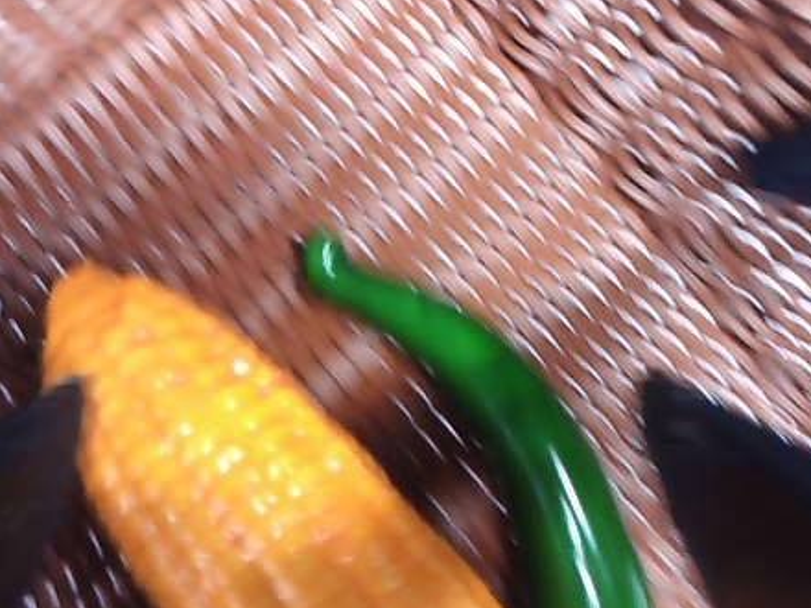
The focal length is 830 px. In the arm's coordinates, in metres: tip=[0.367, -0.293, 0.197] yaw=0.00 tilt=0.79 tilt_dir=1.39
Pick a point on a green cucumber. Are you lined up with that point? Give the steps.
Green cucumber: pixel (528, 422)
Where the gripper would land if lowered straight down: (356, 449)
Offset right in the picture ≈ 0.043 m
Offset up in the picture ≈ 0.012 m
Picture right, in the arm's axes = (cos(yaw), sin(yaw)) = (cos(0.00), sin(0.00)) = (1.000, 0.000)
Picture up, in the arm's axes = (-sin(yaw), cos(yaw)) = (0.000, 1.000)
Move = offset right × picture right + offset up × picture up = 0.043 × (1.000, 0.000) + 0.012 × (0.000, 1.000) = (0.043, 0.012) m
Goal = tip + move = (0.367, -0.293) + (0.043, 0.012) = (0.410, -0.281) m
Length of the move = √(0.043² + 0.012²) = 0.045 m
Lined up (within 0.02 m)? 0.045 ≥ 0.02, so no
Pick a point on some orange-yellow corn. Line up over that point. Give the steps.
Orange-yellow corn: pixel (262, 505)
Where the gripper would land if lowered straight down: (356, 449)
Offset right in the picture ≈ -0.015 m
Offset up in the picture ≈ -0.010 m
Picture right, in the arm's axes = (cos(yaw), sin(yaw)) = (cos(0.00), sin(0.00)) = (1.000, 0.000)
Picture up, in the arm's axes = (-sin(yaw), cos(yaw)) = (0.000, 1.000)
Move = offset right × picture right + offset up × picture up = -0.015 × (1.000, 0.000) + (-0.010) × (0.000, 1.000) = (-0.015, -0.010) m
Goal = tip + move = (0.367, -0.293) + (-0.015, -0.010) = (0.352, -0.303) m
Length of the move = √((-0.015)² + (-0.010)²) = 0.018 m
Lined up before moving (within 0.02 m)? 0.018 < 0.02, so yes
